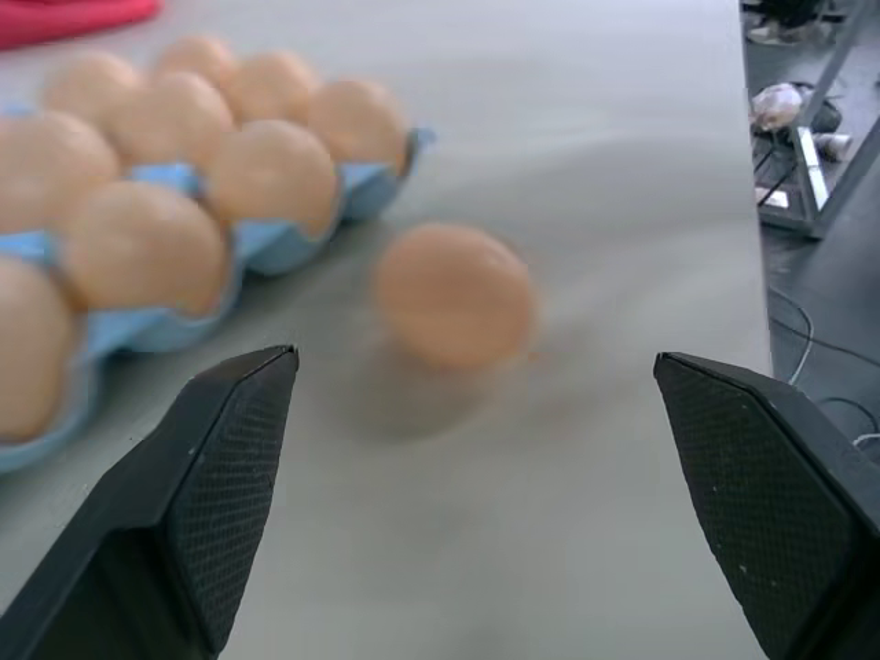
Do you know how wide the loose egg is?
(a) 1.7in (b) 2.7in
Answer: (a) 1.7in
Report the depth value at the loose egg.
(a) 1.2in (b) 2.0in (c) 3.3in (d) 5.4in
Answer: (d) 5.4in
